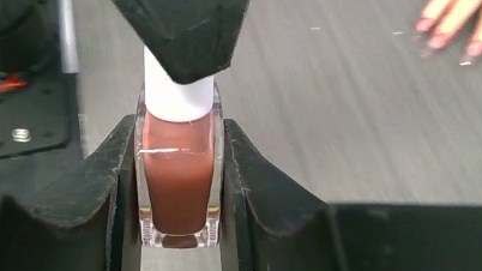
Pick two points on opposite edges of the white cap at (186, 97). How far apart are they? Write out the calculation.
True size ≈ 1.7 cm
Opposite edges: (146, 80), (212, 109)
Size in pixels = √((212 − 146)² + (109 − 80)²) = 72 px
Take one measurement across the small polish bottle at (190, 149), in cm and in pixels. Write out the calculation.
True size ≈ 2.0 cm
Opposite edges: (135, 147), (222, 151)
Size in pixels = √((222 − 135)² + (151 − 147)²) = 87 px
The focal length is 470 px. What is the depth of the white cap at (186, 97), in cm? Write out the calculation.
Distance from the camera = focal length × true size ÷ size in pixels = 470 × 1.7 ÷ 72 = 11.1 cm
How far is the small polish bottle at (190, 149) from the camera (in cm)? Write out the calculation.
Distance from the camera = focal length × true size ÷ size in pixels = 470 × 2.0 ÷ 87 = 10.8 cm
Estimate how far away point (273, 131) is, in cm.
37.5
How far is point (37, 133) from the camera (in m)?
0.377
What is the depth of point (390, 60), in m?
0.403
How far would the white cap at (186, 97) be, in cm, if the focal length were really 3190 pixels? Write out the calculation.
Distance from the camera = focal length × true size ÷ size in pixels = 3190 × 1.7 ÷ 72 = 75.3 cm
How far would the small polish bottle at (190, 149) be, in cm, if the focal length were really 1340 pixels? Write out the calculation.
Distance from the camera = focal length × true size ÷ size in pixels = 1340 × 2.0 ÷ 87 = 30.8 cm
